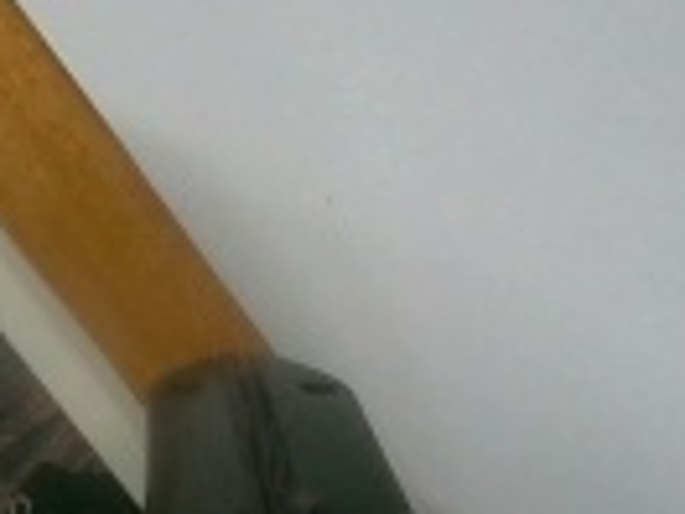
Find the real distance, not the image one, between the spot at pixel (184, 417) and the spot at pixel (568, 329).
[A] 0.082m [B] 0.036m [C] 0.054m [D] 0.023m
[A] 0.082m

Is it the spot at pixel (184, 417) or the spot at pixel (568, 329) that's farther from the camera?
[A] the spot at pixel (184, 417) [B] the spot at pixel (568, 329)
[B] the spot at pixel (568, 329)

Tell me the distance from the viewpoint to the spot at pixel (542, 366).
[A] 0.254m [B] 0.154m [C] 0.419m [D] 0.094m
[B] 0.154m

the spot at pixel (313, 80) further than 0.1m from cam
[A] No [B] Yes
[B] Yes

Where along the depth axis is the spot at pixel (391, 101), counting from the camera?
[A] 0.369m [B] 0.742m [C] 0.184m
[C] 0.184m

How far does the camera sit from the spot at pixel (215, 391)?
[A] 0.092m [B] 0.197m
[A] 0.092m

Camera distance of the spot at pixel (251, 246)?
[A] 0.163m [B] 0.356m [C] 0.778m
[A] 0.163m

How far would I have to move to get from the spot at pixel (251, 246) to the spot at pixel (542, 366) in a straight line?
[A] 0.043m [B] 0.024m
[A] 0.043m

